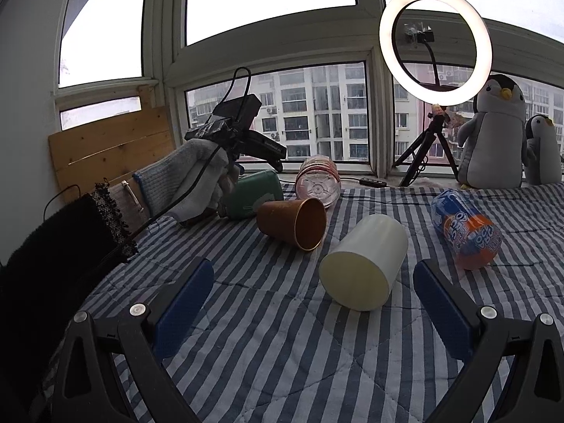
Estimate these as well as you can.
width (the brown cup): 0.059 m
farther from viewpoint the tripod vs the striped blanket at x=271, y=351: the tripod
the brown cup overall length: 0.099 m
the brown cup camera distance: 0.343 m
